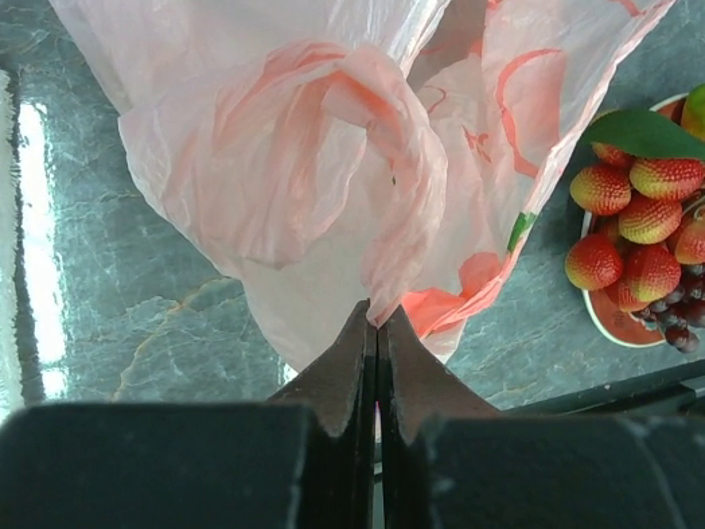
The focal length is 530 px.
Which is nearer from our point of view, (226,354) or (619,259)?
(226,354)

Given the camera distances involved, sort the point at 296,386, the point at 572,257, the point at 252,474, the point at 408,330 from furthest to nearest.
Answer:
the point at 572,257 > the point at 408,330 > the point at 296,386 > the point at 252,474

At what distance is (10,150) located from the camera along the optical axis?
0.243m

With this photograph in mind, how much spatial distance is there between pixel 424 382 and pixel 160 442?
62 millimetres

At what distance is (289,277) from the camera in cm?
20.9

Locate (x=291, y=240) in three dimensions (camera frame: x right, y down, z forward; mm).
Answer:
(-23, -9, 200)

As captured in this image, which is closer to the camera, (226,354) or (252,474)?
(252,474)

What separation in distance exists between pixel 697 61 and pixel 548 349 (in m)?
0.279

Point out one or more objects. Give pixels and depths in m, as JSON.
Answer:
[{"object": "bag", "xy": [283, 123], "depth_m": 0.192}]

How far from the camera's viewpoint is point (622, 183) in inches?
13.32

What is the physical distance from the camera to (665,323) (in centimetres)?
41.9

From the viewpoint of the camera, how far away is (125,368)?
0.985 feet

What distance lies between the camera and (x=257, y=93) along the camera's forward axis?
19.3 centimetres

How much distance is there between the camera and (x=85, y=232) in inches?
10.73

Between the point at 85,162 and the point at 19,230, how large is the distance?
0.045 m

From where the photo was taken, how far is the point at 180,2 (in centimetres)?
25.6

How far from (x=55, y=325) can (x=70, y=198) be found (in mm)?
66

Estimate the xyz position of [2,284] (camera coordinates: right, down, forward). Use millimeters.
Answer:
(-150, 8, 234)
